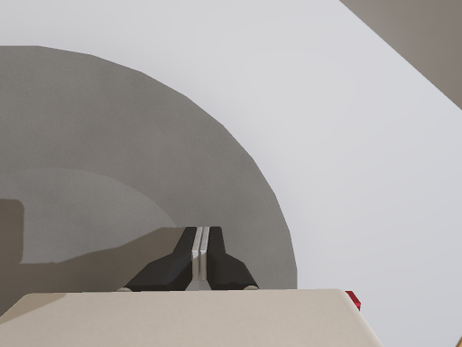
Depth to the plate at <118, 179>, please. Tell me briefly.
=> About 12.8 centimeters.
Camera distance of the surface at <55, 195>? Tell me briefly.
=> Approximately 12.6 centimeters.
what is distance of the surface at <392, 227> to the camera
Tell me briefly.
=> The camera is 15.8 centimeters from the surface at <392, 227>.
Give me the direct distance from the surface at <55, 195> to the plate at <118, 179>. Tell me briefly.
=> Approximately 3.1 centimeters.
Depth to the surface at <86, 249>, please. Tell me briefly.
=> I'd say 13.1 centimeters.
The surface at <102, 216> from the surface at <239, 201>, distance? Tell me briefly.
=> About 7.0 centimeters, straight-line.
